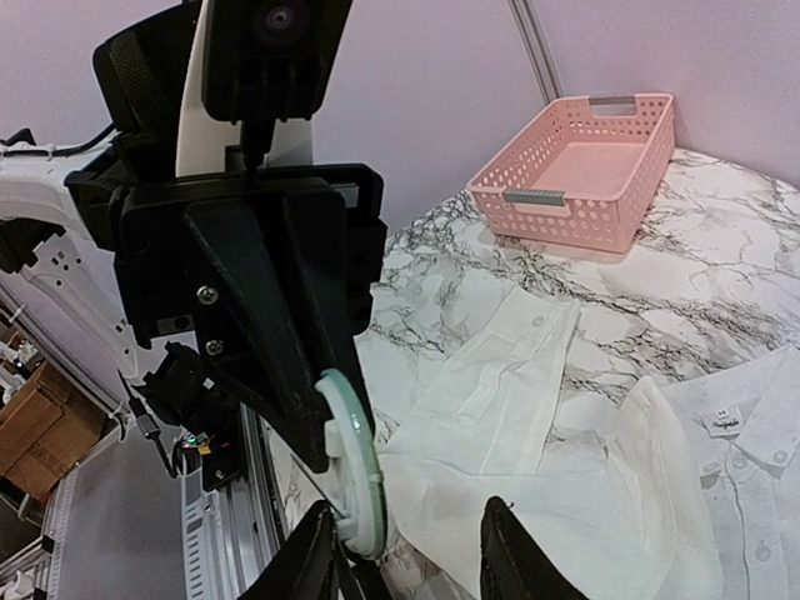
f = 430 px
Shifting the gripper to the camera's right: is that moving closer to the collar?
Yes.

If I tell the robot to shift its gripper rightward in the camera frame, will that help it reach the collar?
Yes.

